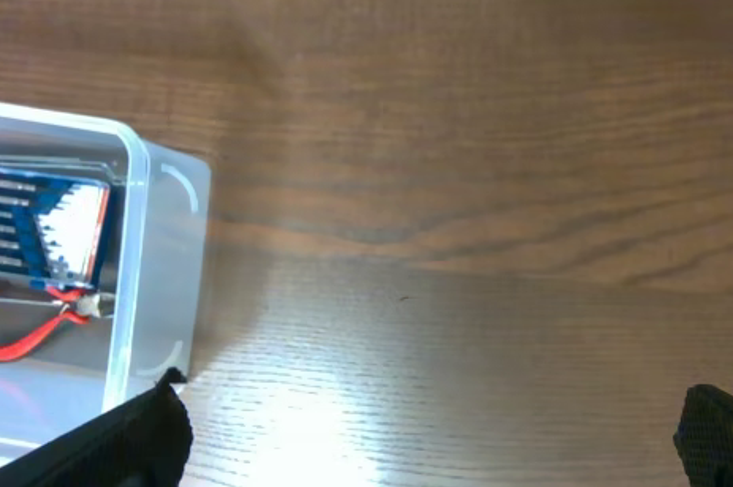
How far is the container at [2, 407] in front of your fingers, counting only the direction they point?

20.9cm

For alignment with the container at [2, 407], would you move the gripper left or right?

left

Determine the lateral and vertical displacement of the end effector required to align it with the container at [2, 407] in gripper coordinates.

30.9cm left, then 19.1cm down

